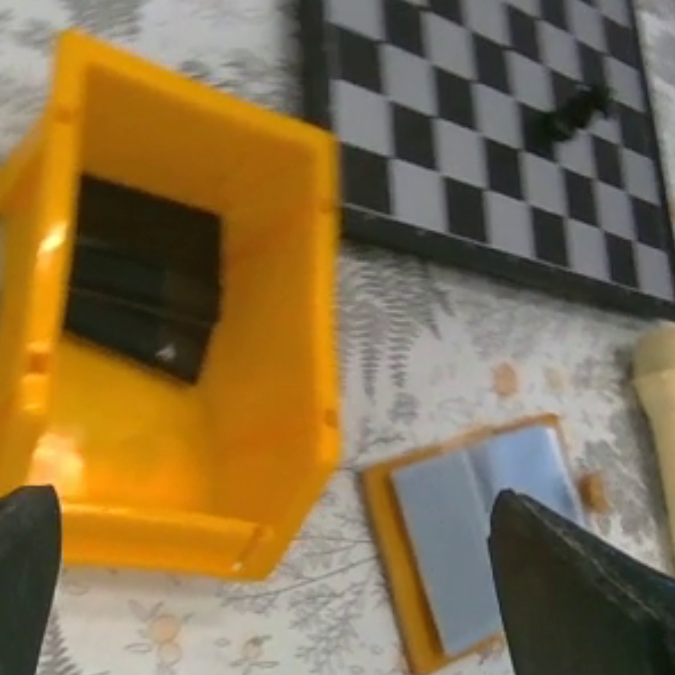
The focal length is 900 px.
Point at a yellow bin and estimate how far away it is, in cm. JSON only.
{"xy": [176, 475], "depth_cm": 37.8}
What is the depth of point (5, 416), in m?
0.28
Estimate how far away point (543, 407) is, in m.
0.53
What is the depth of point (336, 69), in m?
0.47
